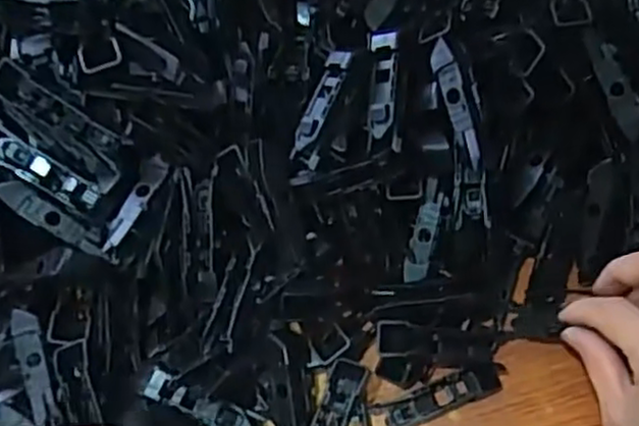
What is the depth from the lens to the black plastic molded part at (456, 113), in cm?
34.9
